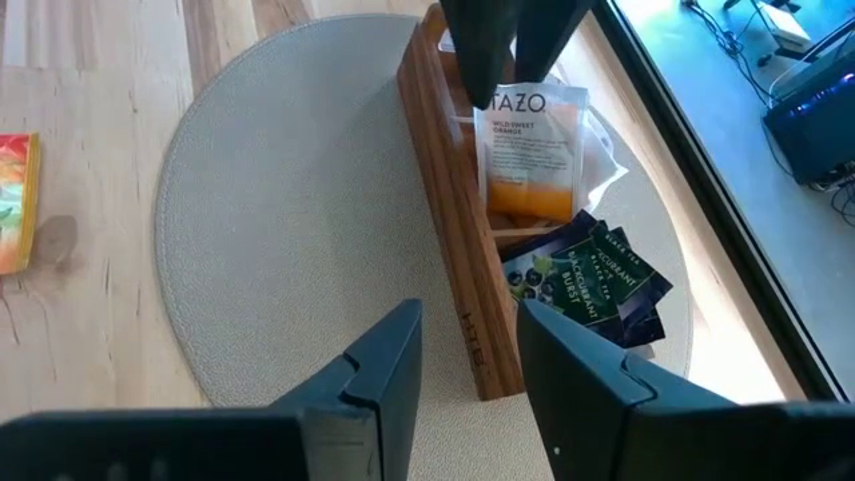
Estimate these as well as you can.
> Would a robot be mistaken if it reported that the orange mango tea packet at (19,146) appears left of the Tazo packet at (553,269) in the camera image?
no
> Which of the Tazo packet at (553,269) or the orange mango tea packet at (19,146) survives longer if the picture is cropped upward from its bottom?
the orange mango tea packet
> Would a block dropped immediately to the image-right of the Tazo packet at (553,269) crowd the space between the Tazo packet at (553,269) and the orange mango tea packet at (19,146)?
no
